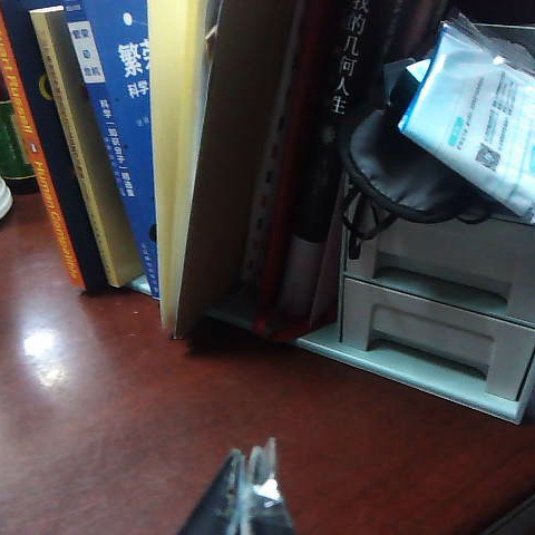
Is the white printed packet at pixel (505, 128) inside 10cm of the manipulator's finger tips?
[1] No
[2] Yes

1

